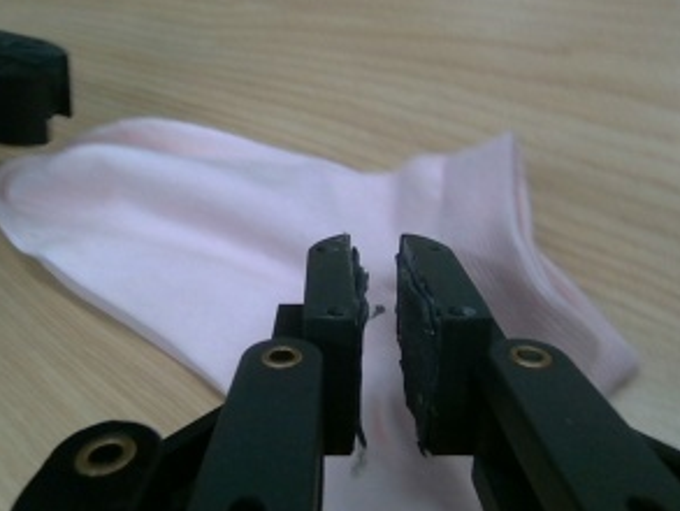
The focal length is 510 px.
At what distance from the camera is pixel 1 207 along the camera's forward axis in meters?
0.192

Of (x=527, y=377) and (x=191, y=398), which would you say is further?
(x=191, y=398)

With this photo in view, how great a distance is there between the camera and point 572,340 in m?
0.100

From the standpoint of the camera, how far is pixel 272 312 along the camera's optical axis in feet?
0.430

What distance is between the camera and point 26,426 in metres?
0.145

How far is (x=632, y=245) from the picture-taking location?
126mm

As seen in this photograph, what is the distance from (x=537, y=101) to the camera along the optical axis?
16.0 cm

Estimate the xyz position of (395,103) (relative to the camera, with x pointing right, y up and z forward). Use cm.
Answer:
(2.0, 5.3, 17.7)

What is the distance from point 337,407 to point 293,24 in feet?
0.637

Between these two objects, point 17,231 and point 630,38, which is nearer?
point 630,38

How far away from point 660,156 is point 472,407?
0.105m

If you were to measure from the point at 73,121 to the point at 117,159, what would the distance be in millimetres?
73

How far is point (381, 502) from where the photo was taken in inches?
3.54

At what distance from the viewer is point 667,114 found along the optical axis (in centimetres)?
14.4

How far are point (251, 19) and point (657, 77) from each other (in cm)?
16.9

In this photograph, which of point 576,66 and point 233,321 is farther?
point 576,66

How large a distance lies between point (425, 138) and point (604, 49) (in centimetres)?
6.5

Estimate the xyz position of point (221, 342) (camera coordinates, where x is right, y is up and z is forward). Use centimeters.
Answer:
(-3.1, -2.2, 13.0)

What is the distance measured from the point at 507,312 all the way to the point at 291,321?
4.7cm

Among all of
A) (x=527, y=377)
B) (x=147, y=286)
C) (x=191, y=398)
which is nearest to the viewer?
(x=527, y=377)

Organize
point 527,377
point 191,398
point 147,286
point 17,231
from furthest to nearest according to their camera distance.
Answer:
point 17,231 > point 147,286 > point 191,398 > point 527,377

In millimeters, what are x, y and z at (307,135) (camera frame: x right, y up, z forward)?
(-12, 43, 180)

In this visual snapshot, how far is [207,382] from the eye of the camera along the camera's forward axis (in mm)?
129
